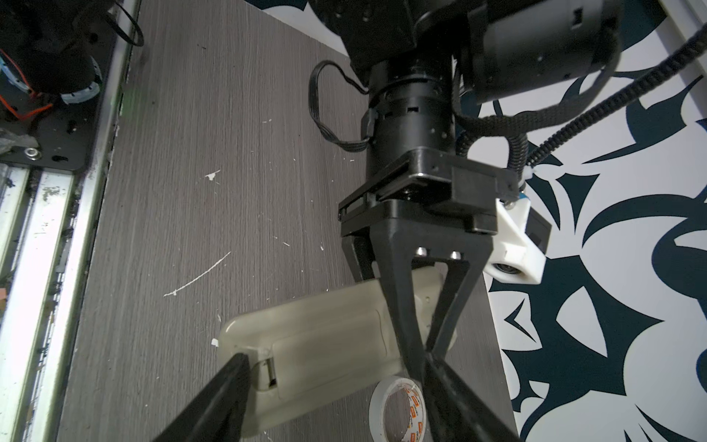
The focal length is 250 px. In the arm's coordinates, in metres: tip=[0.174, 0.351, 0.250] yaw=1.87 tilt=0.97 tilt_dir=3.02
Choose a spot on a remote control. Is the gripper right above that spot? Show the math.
Remote control: pixel (328, 344)
Where the gripper would land: (308, 359)
Gap right in the picture ≈ 0.009 m
Gap up in the picture ≈ 0.006 m
Picture right, in the arm's axes = (cos(yaw), sin(yaw)) = (cos(1.87), sin(1.87)) = (-0.295, 0.956)
Picture up, in the arm's axes = (-sin(yaw), cos(yaw)) = (-0.956, -0.295)
Move = gap right × picture right + gap up × picture up = 0.009 × (-0.295, 0.956) + 0.006 × (-0.956, -0.295) = (-0.008, 0.007) m
Target = tip + move = (0.174, 0.351) + (-0.008, 0.007) = (0.166, 0.358) m
Length of the move = √((-0.008)² + 0.007²) = 0.011 m
Lined up (within 0.02 m)? 0.011 < 0.02, so yes
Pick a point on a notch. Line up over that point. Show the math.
Notch: pixel (268, 371)
Where the gripper would land: (308, 359)
Gap right in the picture ≈ -0.017 m
Gap up in the picture ≈ -0.004 m
Picture right, in the arm's axes = (cos(yaw), sin(yaw)) = (cos(1.87), sin(1.87)) = (-0.295, 0.956)
Picture up, in the arm's axes = (-sin(yaw), cos(yaw)) = (-0.956, -0.295)
Move = gap right × picture right + gap up × picture up = -0.017 × (-0.295, 0.956) + (-0.004) × (-0.956, -0.295) = (0.009, -0.015) m
Target = tip + move = (0.174, 0.351) + (0.009, -0.015) = (0.183, 0.336) m
Length of the move = √(0.009² + (-0.015)²) = 0.017 m
Lined up already (within 0.02 m)? 0.017 < 0.02, so yes
